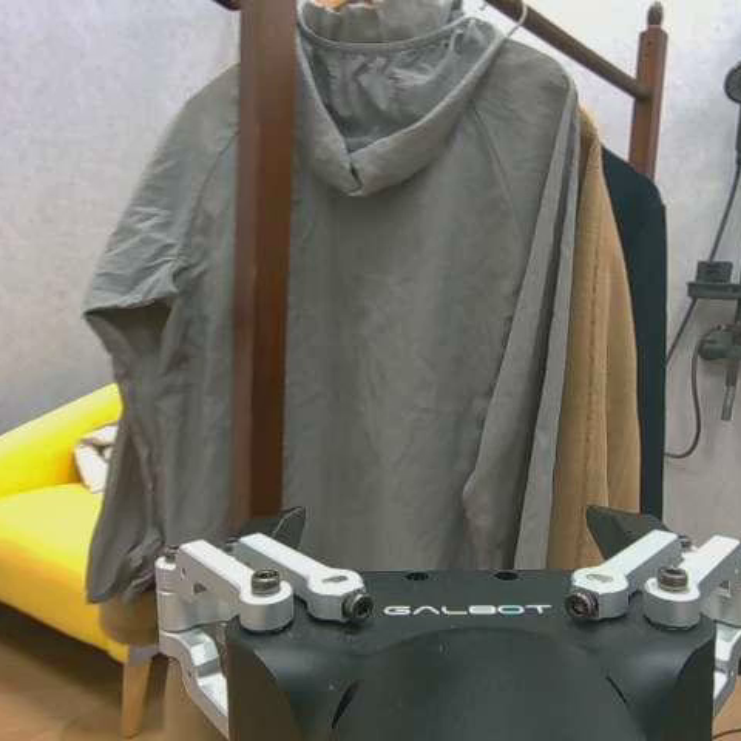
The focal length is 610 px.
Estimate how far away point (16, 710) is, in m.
1.44
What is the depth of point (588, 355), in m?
0.47
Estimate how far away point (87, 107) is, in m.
2.08
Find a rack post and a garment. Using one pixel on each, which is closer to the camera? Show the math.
Rack post: pixel (267, 70), depth ≈ 52.3 cm
Garment: pixel (638, 207), depth ≈ 76.4 cm
Depths: 52.3 < 76.4
Closer: rack post
